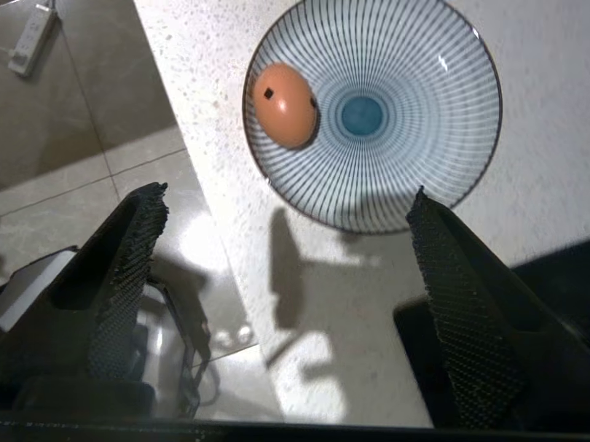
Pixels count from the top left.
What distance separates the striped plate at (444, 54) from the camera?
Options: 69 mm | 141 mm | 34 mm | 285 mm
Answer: 285 mm
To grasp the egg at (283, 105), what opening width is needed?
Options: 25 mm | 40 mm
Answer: 40 mm
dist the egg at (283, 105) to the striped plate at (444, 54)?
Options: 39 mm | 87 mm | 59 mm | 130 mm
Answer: 130 mm
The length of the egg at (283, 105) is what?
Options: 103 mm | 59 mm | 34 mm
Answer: 59 mm
